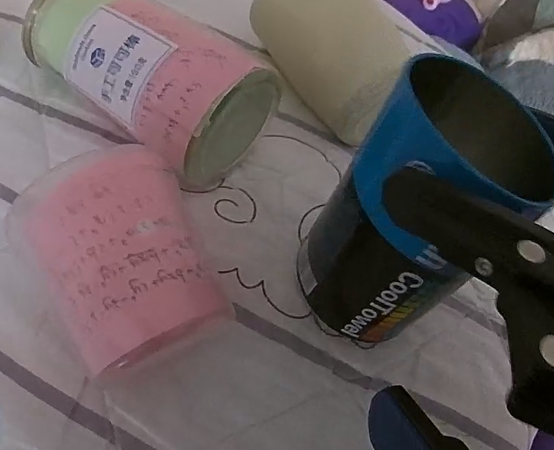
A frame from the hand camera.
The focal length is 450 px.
[INFO] pixel of the short pink cup: (120, 256)
[INFO] pixel of the beige cup: (328, 41)
[INFO] tall pink-and-green cup in view: YES
